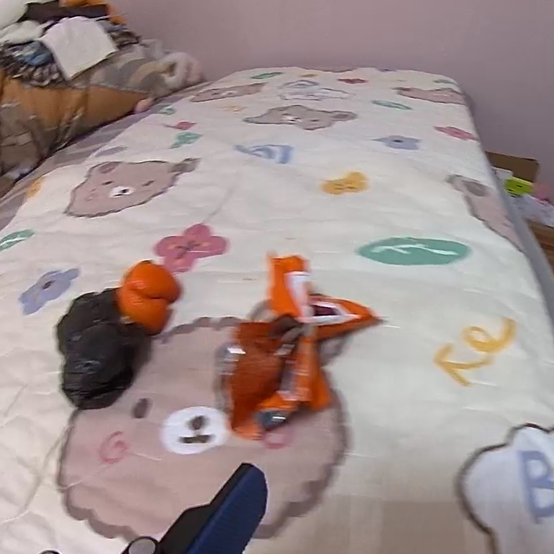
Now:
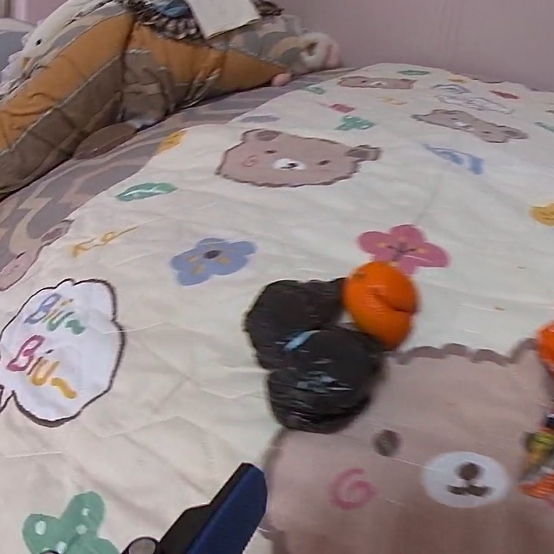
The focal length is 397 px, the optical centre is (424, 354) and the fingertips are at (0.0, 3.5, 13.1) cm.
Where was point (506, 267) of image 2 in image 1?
[275, 241]
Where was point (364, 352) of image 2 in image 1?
[118, 337]
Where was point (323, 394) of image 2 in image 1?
[86, 373]
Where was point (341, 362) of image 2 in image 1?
[100, 347]
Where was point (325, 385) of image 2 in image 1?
[85, 366]
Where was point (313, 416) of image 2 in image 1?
[85, 393]
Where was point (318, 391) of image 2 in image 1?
[83, 372]
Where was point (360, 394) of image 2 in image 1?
[114, 370]
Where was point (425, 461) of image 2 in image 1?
[165, 419]
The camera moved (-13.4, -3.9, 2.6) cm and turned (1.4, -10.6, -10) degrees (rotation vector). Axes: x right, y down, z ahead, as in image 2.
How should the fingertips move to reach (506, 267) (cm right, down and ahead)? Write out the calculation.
In image 1: (275, 241)
Lens distortion: too large to triangulate
Estimated depth ~ 36.0 cm
Right of the camera ~ 7.7 cm
Down from the camera ~ -8.2 cm
From the fingertips = (right, down, depth) - fingertips = (7.7, -8.2, 36.0) - (0.0, 3.5, 13.1) = (7.7, -11.7, 22.9) cm
If I closed now, would that point be between the fingertips? no
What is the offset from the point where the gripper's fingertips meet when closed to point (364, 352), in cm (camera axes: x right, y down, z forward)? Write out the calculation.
In image 1: (118, 337)
Lens distortion: too large to triangulate
Estimated depth ~ 23.0 cm
Right of the camera = (x - centre x) * depth / focal length = (364 - 424) * 23.0 / 397 = -3.5 cm
Down from the camera = (y - centre y) * depth / focal length = (352 - 354) * 23.0 / 397 = -0.1 cm
From the fingertips = (right, down, depth) - fingertips = (-3.5, -0.1, 23.0) - (0.0, 3.5, 13.1) = (-3.5, -3.6, 9.9) cm
If I closed now, would that point be between the fingertips? no
